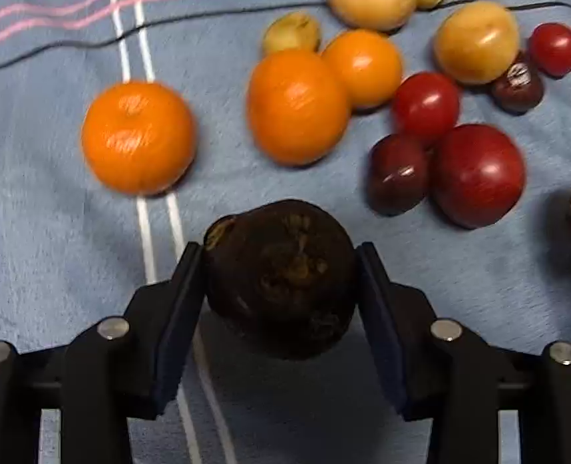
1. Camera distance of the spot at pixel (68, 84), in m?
About 0.172 m from the camera.
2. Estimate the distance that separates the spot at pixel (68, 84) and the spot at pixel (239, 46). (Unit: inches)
Around 3.5 in, point to point.
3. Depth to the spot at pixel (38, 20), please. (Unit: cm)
About 17.6 cm from the camera.
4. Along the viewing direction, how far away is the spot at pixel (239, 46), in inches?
Maybe 7.1 in.
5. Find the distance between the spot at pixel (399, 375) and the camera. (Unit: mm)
The camera is 78 mm from the spot at pixel (399, 375).
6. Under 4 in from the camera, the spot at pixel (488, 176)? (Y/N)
N
